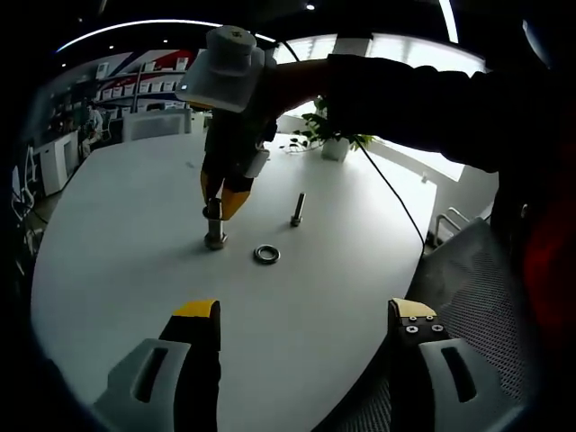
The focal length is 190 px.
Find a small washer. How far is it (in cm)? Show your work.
Position in the image: (265, 247)
Endpoints: (254, 254), (280, 254)
Size in pixels = 280 - 254 = 26 px
Physical size ≈ 3.6 cm
Depth = focal length * physical size / size in pixels = 190 * 3.6 / 26 = 26.3 cm
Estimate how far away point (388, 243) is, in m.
0.37
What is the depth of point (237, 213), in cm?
33.2
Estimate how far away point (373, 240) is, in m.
0.36
